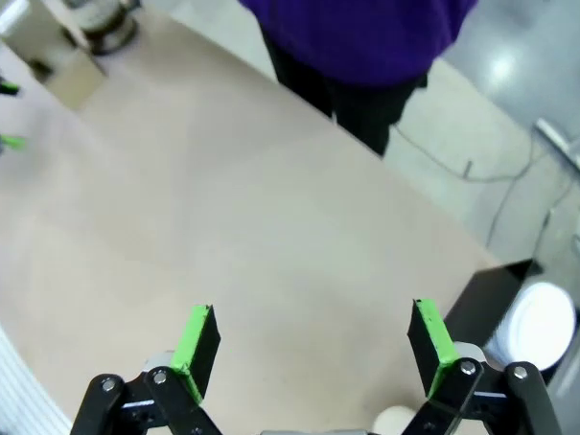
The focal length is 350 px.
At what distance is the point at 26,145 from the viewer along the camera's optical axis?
1.551ft

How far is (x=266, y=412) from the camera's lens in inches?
15.60

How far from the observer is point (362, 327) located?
1.376 ft

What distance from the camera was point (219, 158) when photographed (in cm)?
46.4

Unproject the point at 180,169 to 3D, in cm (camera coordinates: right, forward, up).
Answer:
(-15.0, 46.1, 6.7)

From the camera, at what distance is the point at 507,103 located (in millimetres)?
1419

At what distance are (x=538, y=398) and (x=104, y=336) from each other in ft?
1.60

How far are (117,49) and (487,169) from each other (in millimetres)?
1430

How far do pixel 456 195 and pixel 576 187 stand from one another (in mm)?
768

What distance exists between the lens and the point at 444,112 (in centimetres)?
140.1

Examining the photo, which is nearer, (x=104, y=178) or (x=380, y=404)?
(x=380, y=404)

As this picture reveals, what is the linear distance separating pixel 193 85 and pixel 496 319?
0.50 m

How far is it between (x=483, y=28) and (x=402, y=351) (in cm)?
191.2

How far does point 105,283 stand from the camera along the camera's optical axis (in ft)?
1.41

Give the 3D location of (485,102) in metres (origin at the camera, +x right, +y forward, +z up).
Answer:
(0.930, 1.421, 0.554)

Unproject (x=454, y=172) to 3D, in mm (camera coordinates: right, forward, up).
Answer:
(685, 1336, 187)

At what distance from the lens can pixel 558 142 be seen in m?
1.34

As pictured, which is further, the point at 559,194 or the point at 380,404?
the point at 559,194

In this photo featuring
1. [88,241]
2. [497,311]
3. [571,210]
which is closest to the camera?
[497,311]

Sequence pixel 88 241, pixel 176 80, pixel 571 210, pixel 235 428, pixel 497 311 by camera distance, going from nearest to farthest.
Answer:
pixel 497 311, pixel 235 428, pixel 88 241, pixel 176 80, pixel 571 210

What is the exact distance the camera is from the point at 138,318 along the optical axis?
420 millimetres

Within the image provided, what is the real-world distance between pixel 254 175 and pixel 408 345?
0.30 meters
